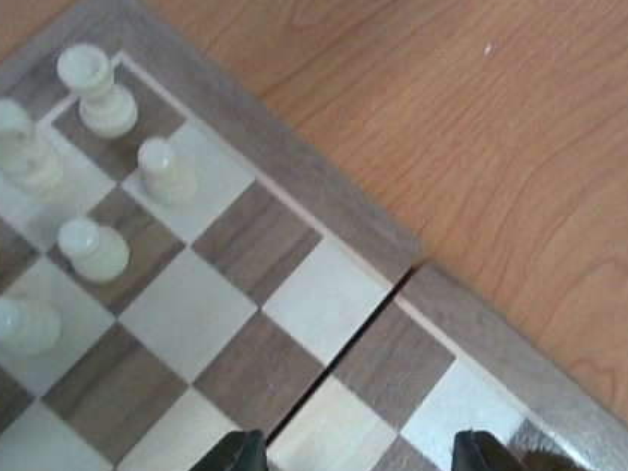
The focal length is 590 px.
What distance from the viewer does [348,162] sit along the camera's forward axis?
0.226 metres

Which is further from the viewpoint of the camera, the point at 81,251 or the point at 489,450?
the point at 81,251

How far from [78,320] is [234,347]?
0.047m

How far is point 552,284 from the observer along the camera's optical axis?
0.222 meters

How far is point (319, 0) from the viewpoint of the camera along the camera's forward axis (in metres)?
0.242

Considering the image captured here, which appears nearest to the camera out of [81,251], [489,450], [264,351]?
[489,450]

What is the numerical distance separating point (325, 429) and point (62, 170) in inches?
4.49

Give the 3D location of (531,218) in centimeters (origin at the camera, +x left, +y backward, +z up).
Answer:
(-8.6, -22.7, 0.7)

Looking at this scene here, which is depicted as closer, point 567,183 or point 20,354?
point 20,354

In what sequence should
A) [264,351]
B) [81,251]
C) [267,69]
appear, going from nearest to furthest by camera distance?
[81,251], [264,351], [267,69]

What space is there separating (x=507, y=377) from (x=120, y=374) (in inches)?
4.74

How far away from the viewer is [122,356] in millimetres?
177

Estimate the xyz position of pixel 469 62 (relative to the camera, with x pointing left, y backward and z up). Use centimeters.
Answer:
(-6.5, -24.2, 7.2)

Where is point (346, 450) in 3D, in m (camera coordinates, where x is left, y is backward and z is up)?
(-0.010, -0.176, -0.065)

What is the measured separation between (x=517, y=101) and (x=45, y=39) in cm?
17.7

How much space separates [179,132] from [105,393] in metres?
0.084

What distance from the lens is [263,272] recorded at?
0.614 feet

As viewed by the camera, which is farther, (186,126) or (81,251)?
(186,126)

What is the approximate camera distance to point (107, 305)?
7.12 inches

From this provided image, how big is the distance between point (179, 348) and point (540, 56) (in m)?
0.189

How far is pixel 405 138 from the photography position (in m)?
0.231

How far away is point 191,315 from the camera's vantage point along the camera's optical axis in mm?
182

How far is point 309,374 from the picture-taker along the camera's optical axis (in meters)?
0.180
